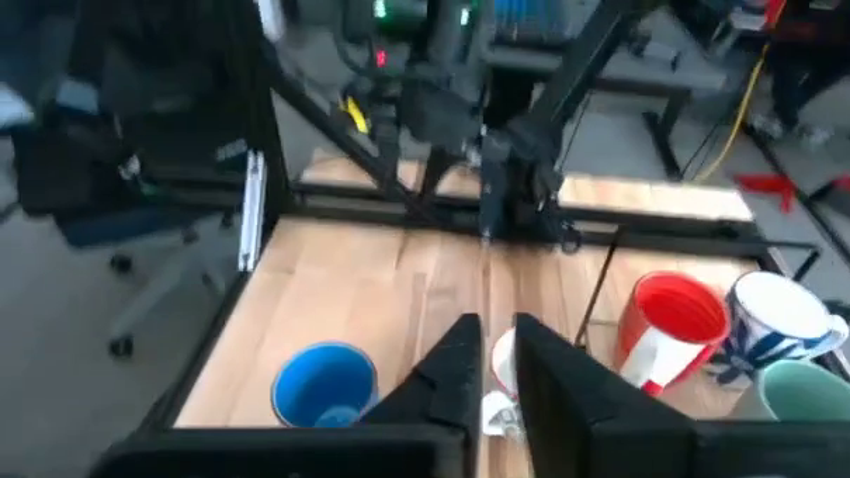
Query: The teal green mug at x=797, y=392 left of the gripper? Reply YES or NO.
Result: NO
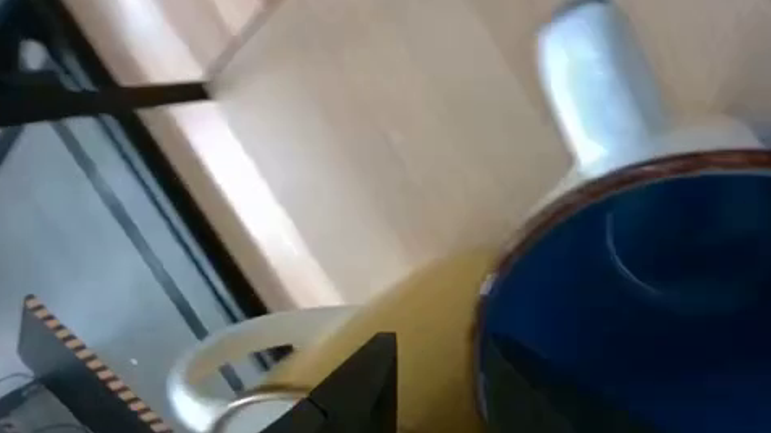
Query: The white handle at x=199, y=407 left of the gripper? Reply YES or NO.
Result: YES
